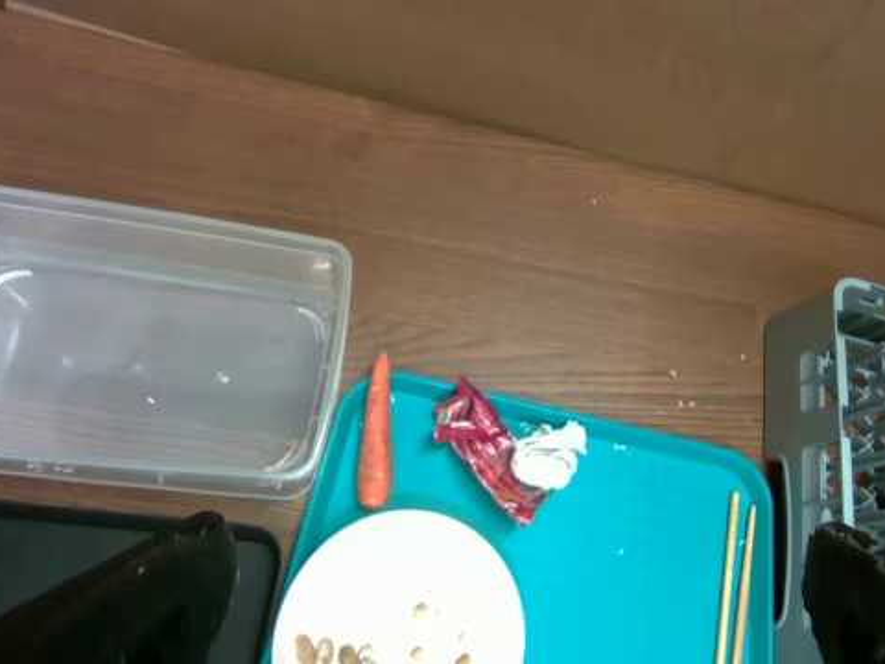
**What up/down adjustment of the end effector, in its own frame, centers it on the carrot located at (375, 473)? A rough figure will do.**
down: 9 in

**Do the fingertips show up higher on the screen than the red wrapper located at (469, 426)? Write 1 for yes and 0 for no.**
0

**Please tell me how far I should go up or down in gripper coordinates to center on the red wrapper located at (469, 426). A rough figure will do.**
down: 9 in

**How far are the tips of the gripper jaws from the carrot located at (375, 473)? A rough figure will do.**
~16 in

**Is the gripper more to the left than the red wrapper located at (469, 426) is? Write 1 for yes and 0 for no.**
0

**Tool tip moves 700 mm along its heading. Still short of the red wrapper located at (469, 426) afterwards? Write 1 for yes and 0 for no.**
0

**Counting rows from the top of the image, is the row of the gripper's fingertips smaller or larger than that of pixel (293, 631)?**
smaller

